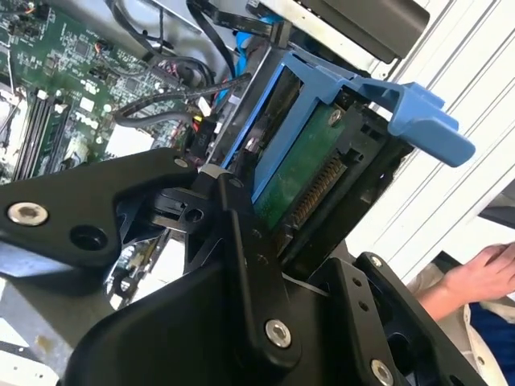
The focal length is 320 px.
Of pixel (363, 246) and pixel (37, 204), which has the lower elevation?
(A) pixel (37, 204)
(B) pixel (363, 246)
(B) pixel (363, 246)

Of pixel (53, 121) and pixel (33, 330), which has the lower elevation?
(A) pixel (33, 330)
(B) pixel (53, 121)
(B) pixel (53, 121)

